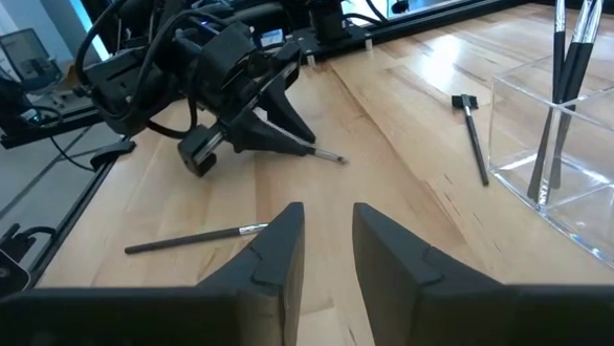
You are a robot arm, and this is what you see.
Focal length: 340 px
Q: Left or right: which direction should I push the dark-handled brush seen at x=464, y=101 to close its gap with the photo's centre line?
A: Left
Q: The slim makeup brush seen at x=574, y=84 never gets reached by a sideways scan starting at the image centre if the scan goes which way, left or right?
A: Left
